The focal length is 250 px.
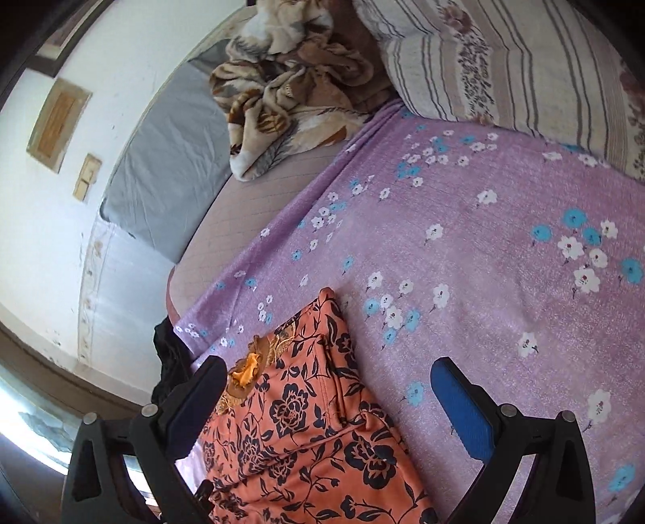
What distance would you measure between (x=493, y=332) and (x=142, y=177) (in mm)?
828

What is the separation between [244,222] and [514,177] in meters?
0.505

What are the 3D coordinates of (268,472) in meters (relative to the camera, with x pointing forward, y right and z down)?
(0.275, -0.084, 0.273)

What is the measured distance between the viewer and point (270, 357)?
0.392m

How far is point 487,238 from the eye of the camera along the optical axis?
0.210 metres

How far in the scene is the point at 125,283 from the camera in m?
1.447

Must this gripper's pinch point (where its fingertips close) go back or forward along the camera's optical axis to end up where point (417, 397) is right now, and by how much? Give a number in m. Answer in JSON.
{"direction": "forward", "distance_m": 0.072}

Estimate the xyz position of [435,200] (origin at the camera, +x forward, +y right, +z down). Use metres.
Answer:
(0.284, 0.139, -0.107)

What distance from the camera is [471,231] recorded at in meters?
0.227

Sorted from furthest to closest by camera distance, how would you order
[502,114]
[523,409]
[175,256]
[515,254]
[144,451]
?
[175,256]
[502,114]
[515,254]
[523,409]
[144,451]

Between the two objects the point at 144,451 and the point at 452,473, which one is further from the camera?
the point at 452,473

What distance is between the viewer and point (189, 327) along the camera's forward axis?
59.3 centimetres

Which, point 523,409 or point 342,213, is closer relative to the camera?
point 523,409

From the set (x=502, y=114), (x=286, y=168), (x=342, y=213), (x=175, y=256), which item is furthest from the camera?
(x=175, y=256)

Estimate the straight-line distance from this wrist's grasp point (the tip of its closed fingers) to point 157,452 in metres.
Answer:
0.098

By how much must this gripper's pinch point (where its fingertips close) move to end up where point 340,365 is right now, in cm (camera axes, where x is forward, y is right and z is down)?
(13.5, 1.4, 5.4)

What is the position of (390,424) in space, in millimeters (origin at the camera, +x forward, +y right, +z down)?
(199, 59, 131)

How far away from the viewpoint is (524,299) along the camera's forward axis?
15.9 centimetres

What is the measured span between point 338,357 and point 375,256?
14.0 cm

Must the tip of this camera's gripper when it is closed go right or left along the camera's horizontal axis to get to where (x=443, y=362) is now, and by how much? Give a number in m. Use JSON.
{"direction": "right", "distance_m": 0.051}

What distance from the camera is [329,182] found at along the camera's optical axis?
46.7cm

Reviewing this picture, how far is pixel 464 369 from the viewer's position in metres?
0.178

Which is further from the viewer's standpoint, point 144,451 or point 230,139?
point 230,139

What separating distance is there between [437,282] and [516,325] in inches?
3.83

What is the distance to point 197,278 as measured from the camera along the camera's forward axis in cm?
56.8

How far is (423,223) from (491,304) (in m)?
0.139

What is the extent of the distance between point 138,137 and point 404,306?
0.793 m
